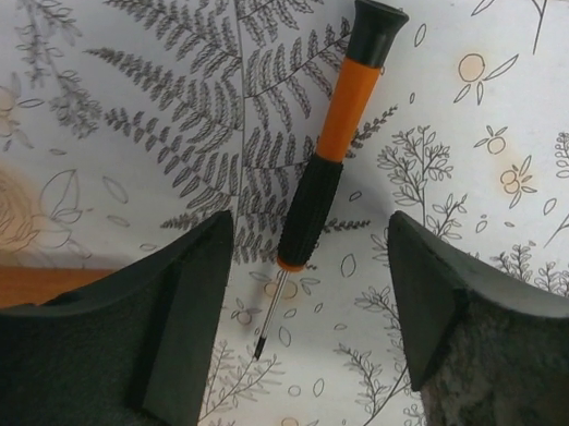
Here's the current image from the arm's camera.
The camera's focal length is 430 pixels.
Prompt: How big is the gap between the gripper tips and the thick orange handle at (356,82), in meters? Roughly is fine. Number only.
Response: 0.05

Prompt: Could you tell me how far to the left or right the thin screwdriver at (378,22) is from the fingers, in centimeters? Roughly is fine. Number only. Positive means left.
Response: -2

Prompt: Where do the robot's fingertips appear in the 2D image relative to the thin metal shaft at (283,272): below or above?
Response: above

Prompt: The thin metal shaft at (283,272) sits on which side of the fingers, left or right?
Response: left

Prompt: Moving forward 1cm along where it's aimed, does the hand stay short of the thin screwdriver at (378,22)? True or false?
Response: true

